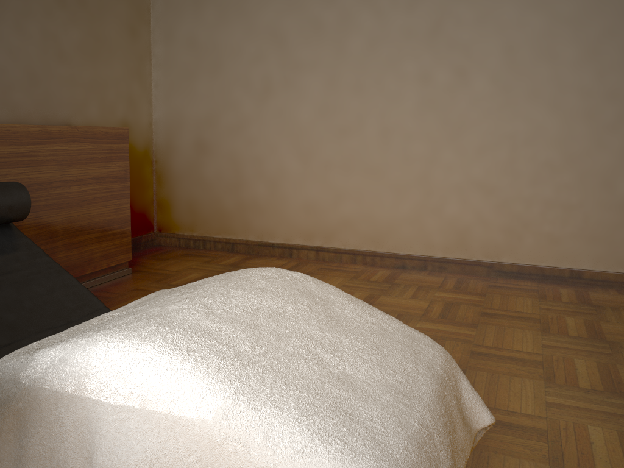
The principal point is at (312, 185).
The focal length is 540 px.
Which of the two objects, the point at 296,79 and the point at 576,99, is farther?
the point at 296,79

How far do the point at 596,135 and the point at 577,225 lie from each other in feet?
1.70

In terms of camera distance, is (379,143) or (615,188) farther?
(379,143)

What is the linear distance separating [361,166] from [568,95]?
4.23ft

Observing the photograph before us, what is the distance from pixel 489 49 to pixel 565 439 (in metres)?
2.27

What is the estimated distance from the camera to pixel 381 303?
2.75 m

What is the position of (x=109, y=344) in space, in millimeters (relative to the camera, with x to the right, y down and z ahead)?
(-343, 269, 911)

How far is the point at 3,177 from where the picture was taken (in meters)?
2.47

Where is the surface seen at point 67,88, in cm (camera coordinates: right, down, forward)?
(-152, -60, 335)

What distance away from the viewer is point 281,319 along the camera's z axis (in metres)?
1.09

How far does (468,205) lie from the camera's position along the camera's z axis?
130 inches

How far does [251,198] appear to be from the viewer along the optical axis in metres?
3.86

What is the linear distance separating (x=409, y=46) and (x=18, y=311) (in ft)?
8.72

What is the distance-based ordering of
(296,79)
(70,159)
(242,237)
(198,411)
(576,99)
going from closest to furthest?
(198,411), (70,159), (576,99), (296,79), (242,237)

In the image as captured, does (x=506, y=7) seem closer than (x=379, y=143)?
Yes

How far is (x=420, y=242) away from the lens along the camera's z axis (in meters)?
3.43

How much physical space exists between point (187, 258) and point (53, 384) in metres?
2.83

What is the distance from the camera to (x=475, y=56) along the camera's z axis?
10.5ft

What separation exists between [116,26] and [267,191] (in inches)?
60.8

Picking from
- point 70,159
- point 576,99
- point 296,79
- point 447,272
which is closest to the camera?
point 70,159

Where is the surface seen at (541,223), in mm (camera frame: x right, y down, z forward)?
(1346, 222, 3157)

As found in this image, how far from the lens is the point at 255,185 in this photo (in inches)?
151

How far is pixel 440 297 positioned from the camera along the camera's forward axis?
9.42 feet
